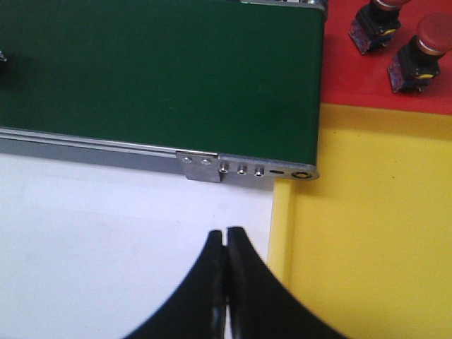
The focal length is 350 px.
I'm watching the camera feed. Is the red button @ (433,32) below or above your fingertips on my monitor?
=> above
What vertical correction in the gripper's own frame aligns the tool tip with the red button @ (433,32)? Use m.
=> up 0.069 m
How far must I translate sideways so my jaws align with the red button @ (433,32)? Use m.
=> right 0.170 m
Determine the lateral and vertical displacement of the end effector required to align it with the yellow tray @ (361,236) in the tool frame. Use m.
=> right 0.119 m, then down 0.100 m
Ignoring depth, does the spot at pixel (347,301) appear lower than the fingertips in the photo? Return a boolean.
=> true
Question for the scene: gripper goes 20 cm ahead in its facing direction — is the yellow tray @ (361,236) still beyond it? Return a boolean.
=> false
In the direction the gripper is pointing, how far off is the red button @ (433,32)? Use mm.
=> 213 mm
